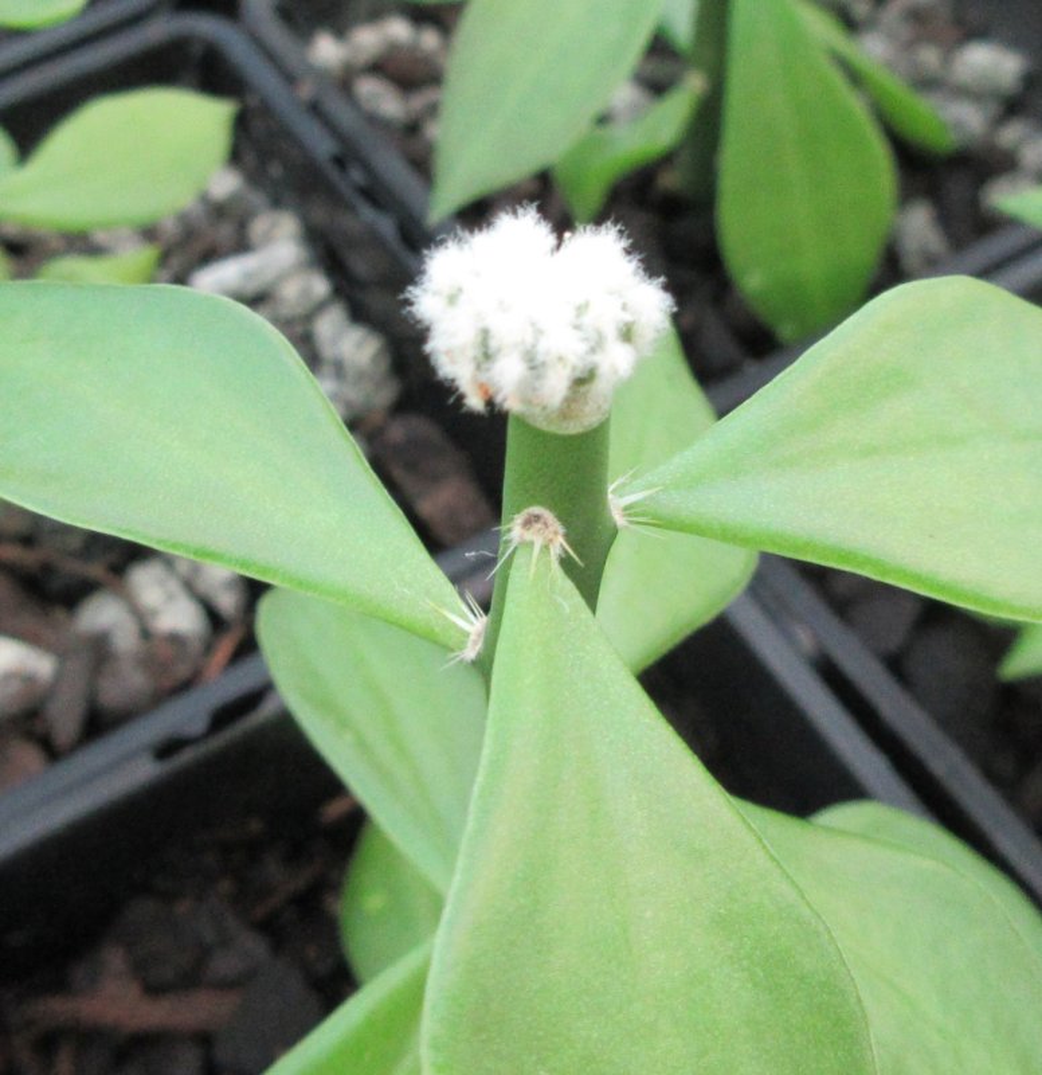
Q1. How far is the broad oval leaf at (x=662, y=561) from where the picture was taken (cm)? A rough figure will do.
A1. 18 centimeters

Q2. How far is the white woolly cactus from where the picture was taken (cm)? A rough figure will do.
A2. 12 centimeters

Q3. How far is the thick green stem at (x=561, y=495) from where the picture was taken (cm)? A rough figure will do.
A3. 14 centimeters

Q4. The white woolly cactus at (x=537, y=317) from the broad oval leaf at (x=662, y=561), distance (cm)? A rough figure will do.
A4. 6 centimeters

